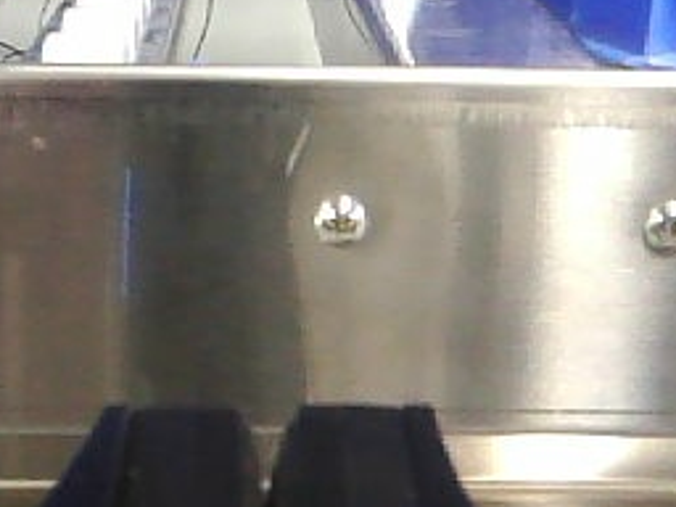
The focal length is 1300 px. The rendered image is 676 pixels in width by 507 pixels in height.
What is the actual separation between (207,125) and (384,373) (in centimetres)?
5.2

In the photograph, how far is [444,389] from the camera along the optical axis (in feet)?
0.718

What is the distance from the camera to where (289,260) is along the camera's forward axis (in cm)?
22.7

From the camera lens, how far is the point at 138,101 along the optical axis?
214 millimetres

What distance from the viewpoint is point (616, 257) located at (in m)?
0.236

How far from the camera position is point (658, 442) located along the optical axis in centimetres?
23.9

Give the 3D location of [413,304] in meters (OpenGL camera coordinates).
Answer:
(0.013, -0.009, -0.227)

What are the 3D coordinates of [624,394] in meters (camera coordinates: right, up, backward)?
(0.051, -0.025, -0.242)

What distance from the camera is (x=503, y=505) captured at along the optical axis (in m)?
0.249

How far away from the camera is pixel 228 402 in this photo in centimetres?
24.7

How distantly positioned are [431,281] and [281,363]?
3.4 cm

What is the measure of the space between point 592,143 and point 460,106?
0.082 feet

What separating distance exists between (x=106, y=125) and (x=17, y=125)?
0.60 inches

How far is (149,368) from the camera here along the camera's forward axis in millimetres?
207

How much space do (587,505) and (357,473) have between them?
0.144m

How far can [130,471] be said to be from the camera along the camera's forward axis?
10.1 centimetres

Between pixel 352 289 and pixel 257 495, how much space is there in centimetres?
13.0

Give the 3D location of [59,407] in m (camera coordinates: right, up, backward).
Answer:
(-0.045, -0.025, -0.211)
